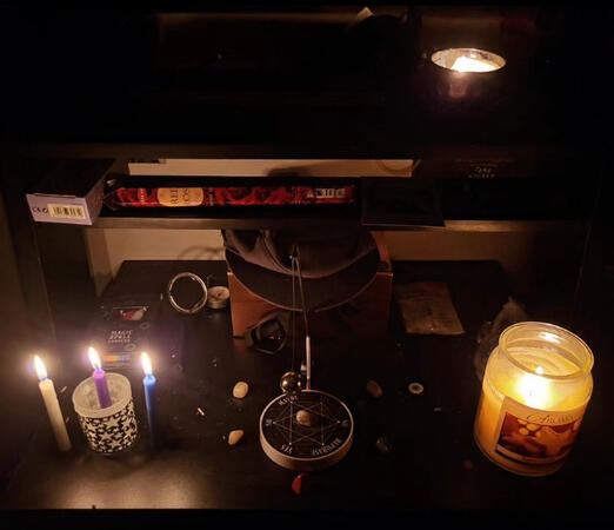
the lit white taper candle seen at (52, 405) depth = 87.4 centimeters.
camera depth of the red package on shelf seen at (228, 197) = 92.4 centimeters.
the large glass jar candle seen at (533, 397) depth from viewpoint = 86.2 centimeters.
